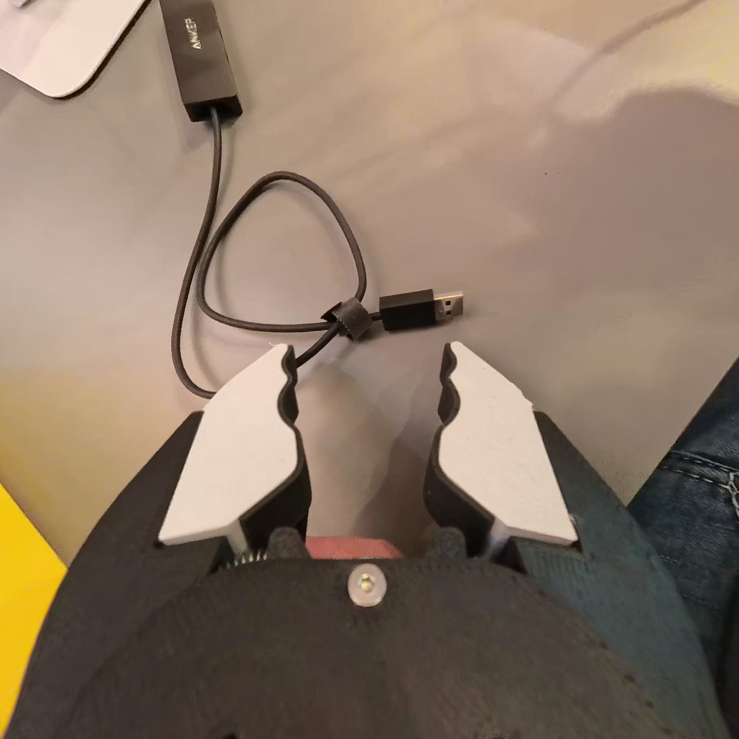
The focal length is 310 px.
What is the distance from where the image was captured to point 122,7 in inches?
8.70

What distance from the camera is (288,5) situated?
196 mm

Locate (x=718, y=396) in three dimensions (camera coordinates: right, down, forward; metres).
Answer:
(0.167, 0.013, 0.148)

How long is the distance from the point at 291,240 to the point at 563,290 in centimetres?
13.8

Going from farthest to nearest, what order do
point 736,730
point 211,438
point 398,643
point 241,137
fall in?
point 241,137, point 736,730, point 211,438, point 398,643

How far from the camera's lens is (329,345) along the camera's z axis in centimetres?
15.7

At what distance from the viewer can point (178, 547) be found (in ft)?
0.190

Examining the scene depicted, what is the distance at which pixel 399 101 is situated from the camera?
0.170 metres

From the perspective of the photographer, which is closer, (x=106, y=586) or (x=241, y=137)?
(x=106, y=586)

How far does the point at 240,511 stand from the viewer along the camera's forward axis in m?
0.063

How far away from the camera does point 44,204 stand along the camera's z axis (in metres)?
0.212

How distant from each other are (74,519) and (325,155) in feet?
0.803

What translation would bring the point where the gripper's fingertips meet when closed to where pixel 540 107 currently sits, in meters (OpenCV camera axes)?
(0.084, -0.120, 0.011)

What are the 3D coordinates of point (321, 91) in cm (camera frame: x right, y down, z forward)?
(-2.8, -16.3, 18.1)

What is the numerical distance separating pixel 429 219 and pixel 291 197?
80 millimetres

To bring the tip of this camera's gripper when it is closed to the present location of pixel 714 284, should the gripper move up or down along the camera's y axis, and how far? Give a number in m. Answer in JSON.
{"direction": "up", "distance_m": 0.025}

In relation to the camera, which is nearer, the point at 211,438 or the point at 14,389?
the point at 211,438

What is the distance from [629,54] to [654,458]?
0.617 ft

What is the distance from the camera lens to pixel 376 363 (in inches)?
5.94

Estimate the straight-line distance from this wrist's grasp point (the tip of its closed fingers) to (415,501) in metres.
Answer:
0.072

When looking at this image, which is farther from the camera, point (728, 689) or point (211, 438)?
point (728, 689)

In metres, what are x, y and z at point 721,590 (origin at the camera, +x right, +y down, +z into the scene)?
(0.144, 0.090, 0.127)

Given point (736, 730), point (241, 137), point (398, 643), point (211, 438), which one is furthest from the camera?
point (241, 137)

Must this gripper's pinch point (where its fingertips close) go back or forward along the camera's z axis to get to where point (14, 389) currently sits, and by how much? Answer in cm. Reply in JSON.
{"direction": "forward", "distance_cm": 5.0}

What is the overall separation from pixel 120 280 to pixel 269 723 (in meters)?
0.229

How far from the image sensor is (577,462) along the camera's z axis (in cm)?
7.3
